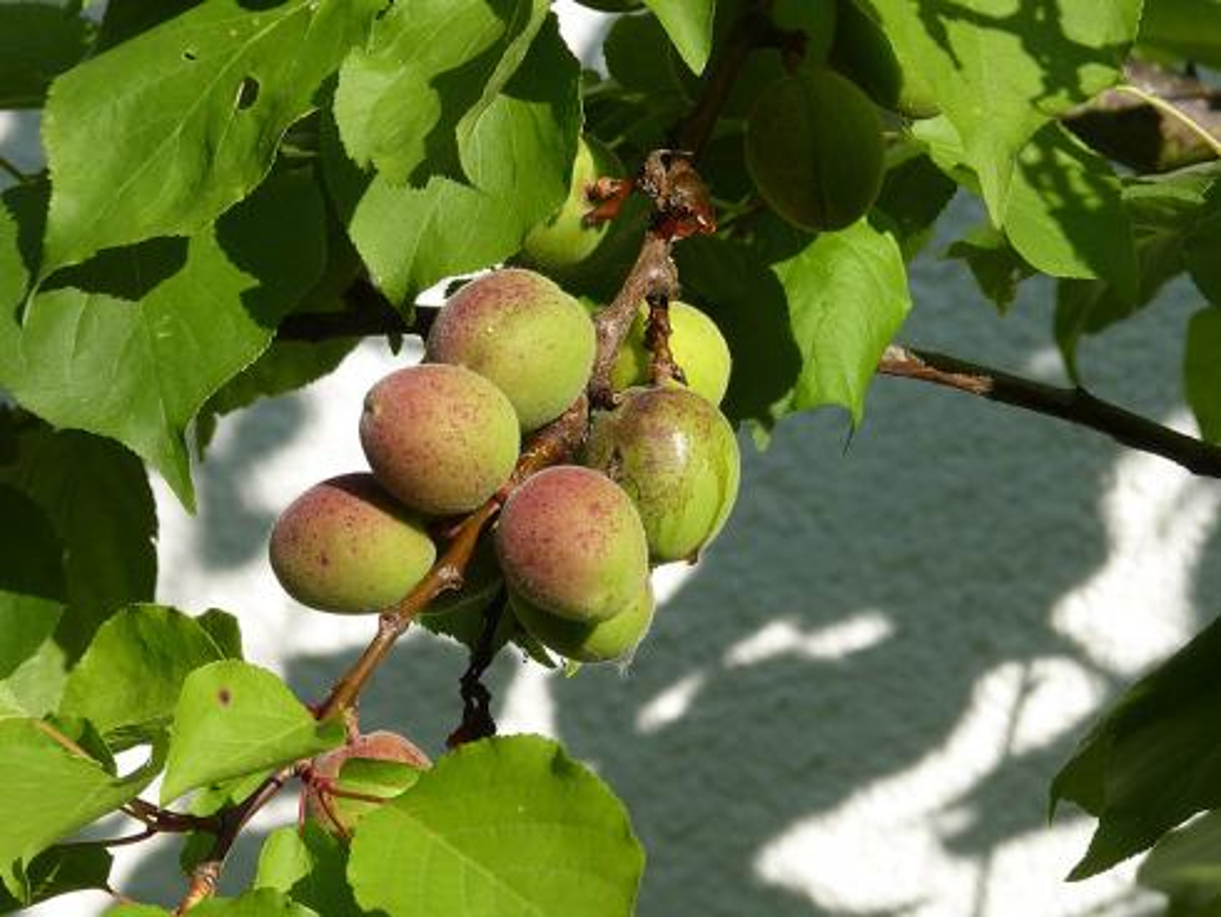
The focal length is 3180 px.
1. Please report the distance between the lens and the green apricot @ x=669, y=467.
73.3 cm.
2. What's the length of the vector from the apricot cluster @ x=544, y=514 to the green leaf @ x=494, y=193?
9.3 cm.
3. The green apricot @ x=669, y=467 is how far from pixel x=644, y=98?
18.8 cm.
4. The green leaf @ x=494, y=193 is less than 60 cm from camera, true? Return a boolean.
False
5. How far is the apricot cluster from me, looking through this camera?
71.0 cm.
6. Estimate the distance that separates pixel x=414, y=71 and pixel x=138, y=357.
10.9 cm.
